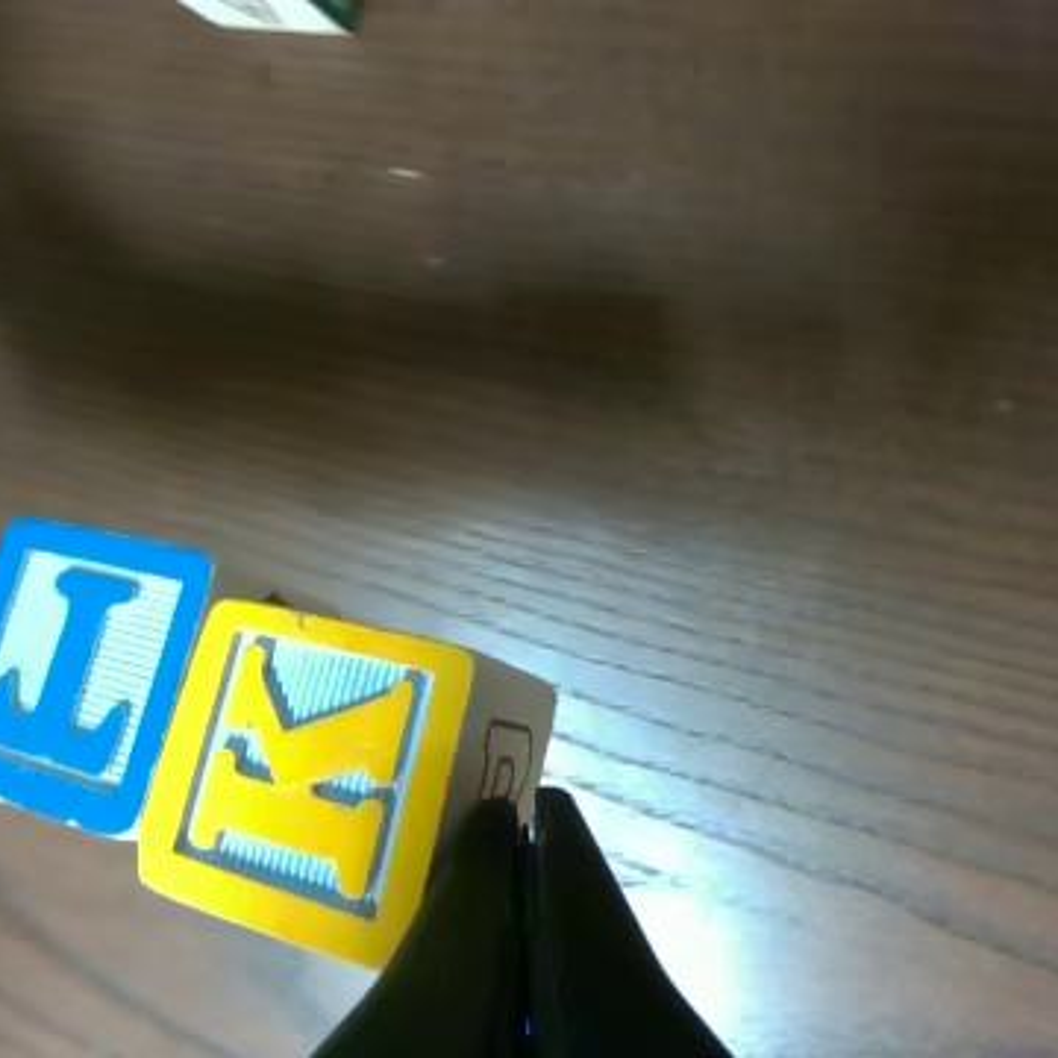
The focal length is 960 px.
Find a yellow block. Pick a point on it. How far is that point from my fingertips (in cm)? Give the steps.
Where the fingertips would meet: pixel (494, 875), depth ≈ 9.5 cm
Yellow block: pixel (312, 739), depth ≈ 8.5 cm
Ahead = object depth - fingertip depth = 8.5 - 9.5 = -1.0 cm
Right of the fingertips ≈ -1.6 cm
Down from the fingertips ≈ -1.6 cm
Distance = √(ahead² + right² + down²) = √((-1.0)² + (-1.6)² + (-1.6)²) = 2.5 cm
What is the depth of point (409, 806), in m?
0.082
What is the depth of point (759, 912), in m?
0.180
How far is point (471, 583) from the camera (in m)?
0.188
